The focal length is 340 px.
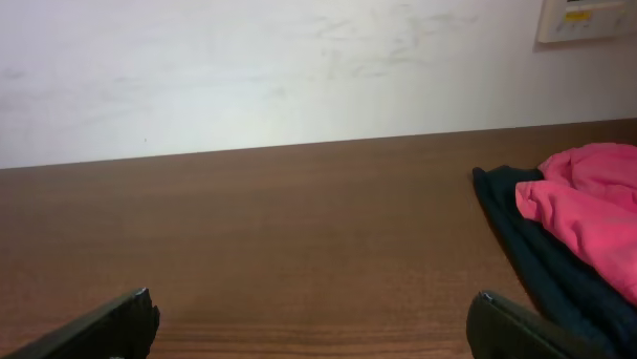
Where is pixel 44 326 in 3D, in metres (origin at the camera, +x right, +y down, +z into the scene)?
(-0.258, 0.138, 0.310)

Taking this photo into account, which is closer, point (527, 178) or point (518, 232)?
point (518, 232)

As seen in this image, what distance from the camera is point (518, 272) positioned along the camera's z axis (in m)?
0.320

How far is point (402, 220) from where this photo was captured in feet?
1.324

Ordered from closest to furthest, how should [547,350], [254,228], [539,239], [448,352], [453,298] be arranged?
[547,350] < [448,352] < [453,298] < [539,239] < [254,228]

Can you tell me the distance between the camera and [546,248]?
1.058 ft

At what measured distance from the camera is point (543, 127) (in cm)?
59.7

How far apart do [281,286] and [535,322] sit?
0.282 m

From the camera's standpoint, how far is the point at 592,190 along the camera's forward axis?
1.235ft

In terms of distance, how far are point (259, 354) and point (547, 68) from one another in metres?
0.604

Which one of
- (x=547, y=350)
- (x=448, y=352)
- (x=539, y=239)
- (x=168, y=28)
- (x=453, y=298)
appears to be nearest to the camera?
(x=547, y=350)

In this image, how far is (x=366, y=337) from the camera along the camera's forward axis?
0.274m

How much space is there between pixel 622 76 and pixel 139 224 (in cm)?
78.2

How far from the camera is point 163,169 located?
1.937 feet

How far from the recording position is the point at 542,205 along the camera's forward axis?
0.356m

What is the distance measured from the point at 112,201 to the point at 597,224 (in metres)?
0.605

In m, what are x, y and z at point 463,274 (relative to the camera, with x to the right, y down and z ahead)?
(0.138, 0.090, 0.324)

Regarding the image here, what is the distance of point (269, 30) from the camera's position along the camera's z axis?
53.1 cm

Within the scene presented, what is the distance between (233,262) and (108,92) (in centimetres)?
41.8

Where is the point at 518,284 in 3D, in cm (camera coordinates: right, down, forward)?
(18.0, 9.5, 30.8)

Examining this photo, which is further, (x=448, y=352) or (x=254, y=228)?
(x=254, y=228)

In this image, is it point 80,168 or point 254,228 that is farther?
point 80,168

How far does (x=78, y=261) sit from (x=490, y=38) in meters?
0.655
